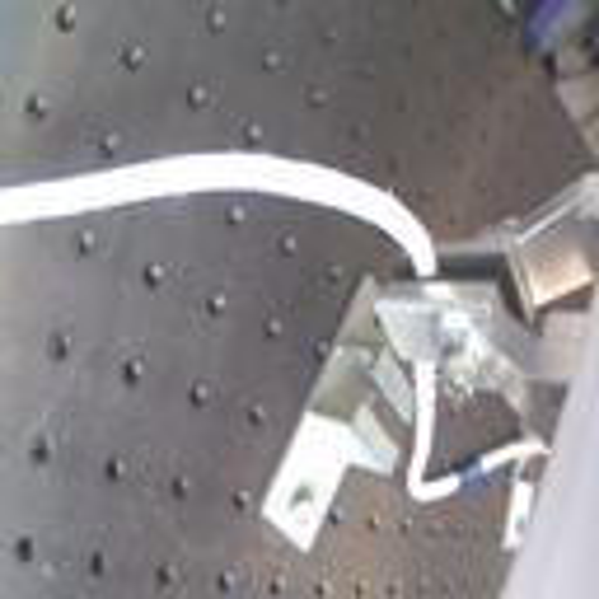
does the camera sit more than 30cm from pixel (x=133, y=348)

no

What's the distance from my viewpoint to pixel (x=474, y=554) in centimeters? Roughly is fine. Digits only.

27

From the camera, how far is pixel (x=53, y=559) in centimeters? Roughly is fine. Digits only.

13

